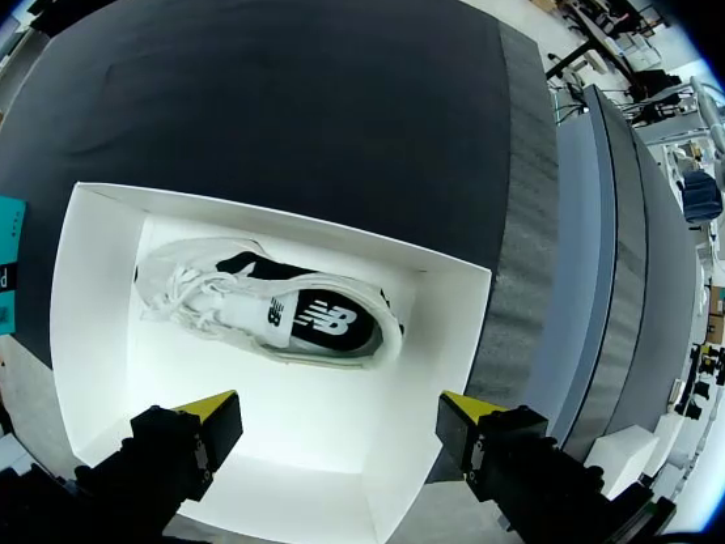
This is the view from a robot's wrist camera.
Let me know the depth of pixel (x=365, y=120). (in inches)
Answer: around 12.9 inches
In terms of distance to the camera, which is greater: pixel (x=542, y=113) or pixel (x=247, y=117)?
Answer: pixel (x=542, y=113)
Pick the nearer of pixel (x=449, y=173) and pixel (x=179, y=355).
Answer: pixel (x=179, y=355)
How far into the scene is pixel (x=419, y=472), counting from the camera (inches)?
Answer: around 7.8 inches
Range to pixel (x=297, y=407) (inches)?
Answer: around 12.1 inches
